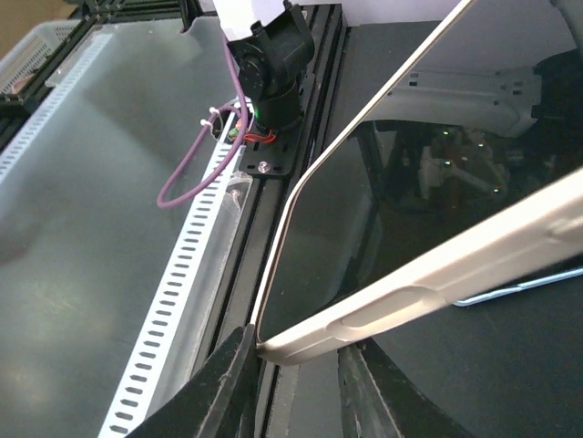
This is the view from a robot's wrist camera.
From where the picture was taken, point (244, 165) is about 46 cm away.
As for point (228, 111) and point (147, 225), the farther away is point (228, 111).
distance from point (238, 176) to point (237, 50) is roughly 15 cm
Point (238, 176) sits 46 cm from the camera.
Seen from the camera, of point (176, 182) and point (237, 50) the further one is point (176, 182).
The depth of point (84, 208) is 48 cm.
